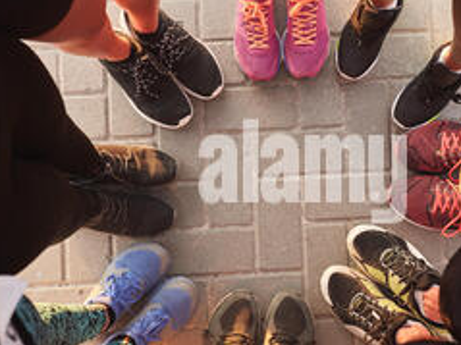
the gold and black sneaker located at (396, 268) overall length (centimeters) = 30
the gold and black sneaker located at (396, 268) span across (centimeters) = 11
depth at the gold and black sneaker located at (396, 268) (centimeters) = 126
